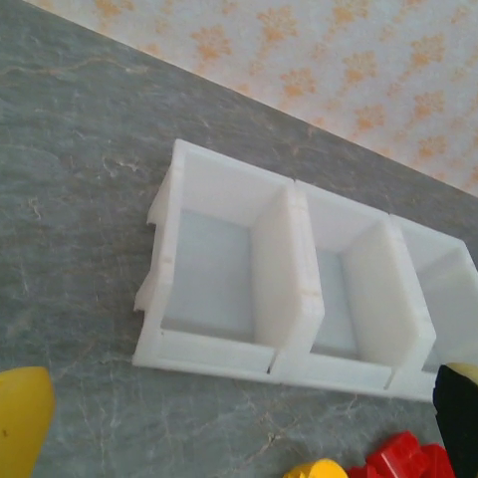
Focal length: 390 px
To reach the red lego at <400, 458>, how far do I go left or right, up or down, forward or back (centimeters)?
right: 13.8 cm, down: 24.1 cm, forward: 15.1 cm
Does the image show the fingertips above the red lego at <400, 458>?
yes
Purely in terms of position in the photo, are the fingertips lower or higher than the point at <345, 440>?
higher
